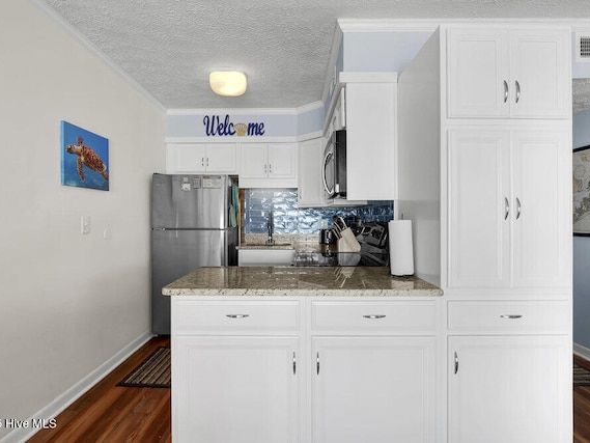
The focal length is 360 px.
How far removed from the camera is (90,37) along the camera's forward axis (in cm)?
250

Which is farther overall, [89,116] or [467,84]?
[89,116]

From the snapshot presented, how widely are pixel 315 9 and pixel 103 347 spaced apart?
2780mm

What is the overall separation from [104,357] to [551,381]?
2856 millimetres

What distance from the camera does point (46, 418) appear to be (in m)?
2.08

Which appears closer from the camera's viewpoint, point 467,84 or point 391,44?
point 467,84

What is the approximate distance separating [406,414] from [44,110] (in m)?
2.53

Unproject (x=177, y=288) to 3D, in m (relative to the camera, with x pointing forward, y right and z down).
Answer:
(1.59, -0.52, 0.30)

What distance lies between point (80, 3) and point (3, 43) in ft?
1.69

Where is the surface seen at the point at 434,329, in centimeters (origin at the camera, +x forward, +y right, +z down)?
(162, 63, 49)

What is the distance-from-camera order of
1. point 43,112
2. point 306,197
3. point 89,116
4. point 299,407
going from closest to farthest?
point 299,407 < point 43,112 < point 89,116 < point 306,197

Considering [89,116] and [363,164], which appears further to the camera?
[89,116]

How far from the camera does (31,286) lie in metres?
1.98

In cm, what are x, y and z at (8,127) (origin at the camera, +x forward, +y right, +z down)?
(184, -146, -48)

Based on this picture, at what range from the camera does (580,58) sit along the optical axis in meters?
2.37

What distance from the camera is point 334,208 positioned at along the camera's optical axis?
14.2 feet

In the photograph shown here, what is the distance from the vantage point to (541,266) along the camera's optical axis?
5.34 feet

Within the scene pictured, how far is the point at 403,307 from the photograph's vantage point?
1.61m

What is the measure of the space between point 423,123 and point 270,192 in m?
2.90

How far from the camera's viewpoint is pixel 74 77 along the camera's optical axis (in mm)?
2404

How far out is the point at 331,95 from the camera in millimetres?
2983

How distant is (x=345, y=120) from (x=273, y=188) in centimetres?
218

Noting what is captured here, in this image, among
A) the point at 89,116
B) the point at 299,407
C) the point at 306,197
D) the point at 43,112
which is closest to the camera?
the point at 299,407
